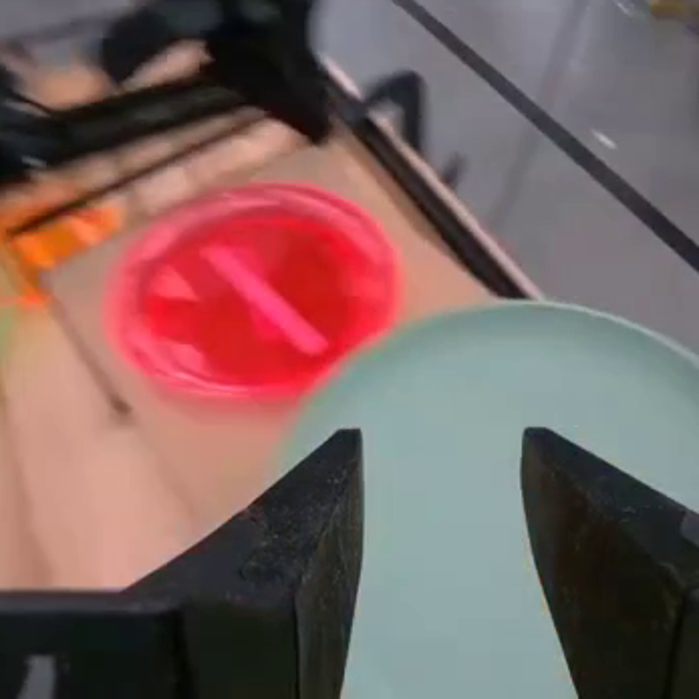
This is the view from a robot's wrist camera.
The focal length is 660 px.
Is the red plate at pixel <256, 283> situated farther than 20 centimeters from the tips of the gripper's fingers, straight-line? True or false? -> true
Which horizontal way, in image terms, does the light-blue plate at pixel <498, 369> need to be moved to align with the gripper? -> left
